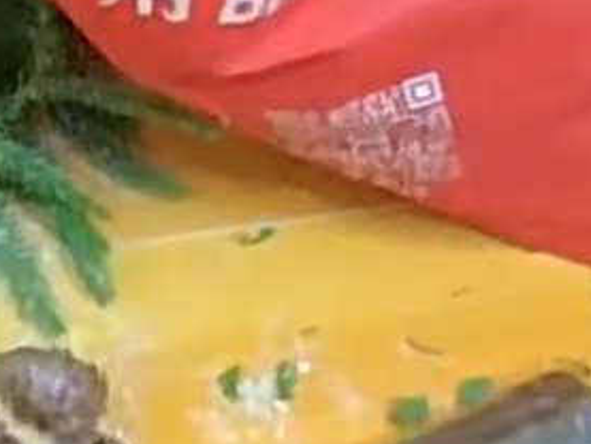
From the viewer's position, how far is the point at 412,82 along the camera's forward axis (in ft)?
1.380

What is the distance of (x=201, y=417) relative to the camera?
1.516 ft

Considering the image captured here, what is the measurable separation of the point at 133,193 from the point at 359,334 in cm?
8.8

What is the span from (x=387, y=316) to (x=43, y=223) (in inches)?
4.43

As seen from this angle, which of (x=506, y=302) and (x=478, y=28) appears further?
(x=506, y=302)

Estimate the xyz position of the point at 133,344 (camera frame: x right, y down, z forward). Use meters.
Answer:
(-0.050, 0.038, 0.471)

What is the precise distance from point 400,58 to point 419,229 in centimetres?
11.1

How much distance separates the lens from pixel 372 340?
0.482 m

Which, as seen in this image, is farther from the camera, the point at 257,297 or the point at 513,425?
the point at 257,297

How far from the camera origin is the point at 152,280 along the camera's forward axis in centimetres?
48.2

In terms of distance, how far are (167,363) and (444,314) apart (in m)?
0.090

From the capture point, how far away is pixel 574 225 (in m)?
0.486

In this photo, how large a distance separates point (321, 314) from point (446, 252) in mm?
51

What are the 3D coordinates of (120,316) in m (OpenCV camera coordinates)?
(-0.054, 0.029, 0.475)

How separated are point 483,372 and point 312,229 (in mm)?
73

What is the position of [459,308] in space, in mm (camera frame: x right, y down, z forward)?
(53, 28, 494)

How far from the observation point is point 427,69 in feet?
1.370

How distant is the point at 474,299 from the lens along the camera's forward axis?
49.6 cm

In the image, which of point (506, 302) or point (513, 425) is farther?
point (506, 302)

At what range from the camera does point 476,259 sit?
508mm

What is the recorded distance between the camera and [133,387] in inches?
18.30
